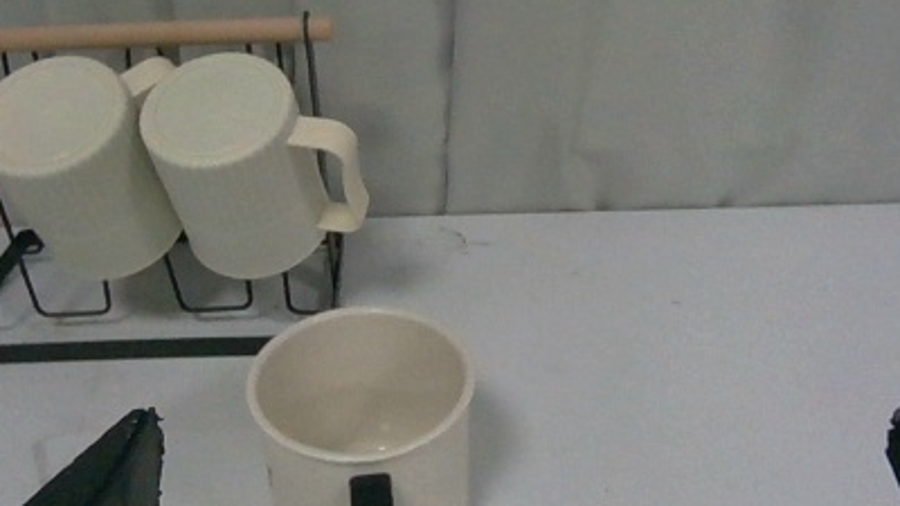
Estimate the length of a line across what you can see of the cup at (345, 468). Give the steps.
True size: about 8.0 cm
Edge pixels: (268, 468), (466, 468)
Apparent size = 466 - 268 = 198 px
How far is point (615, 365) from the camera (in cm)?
50.6
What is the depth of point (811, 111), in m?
0.59
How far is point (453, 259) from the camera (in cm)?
60.4
